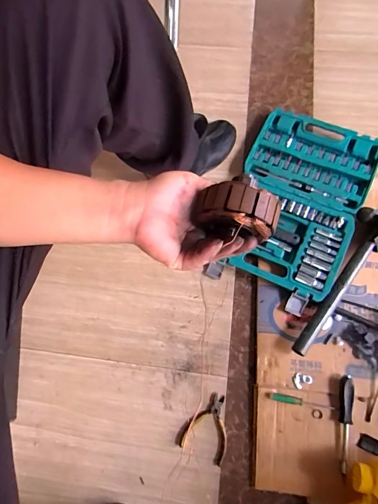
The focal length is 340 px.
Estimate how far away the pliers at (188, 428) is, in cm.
63.3
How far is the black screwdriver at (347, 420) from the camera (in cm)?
59.7
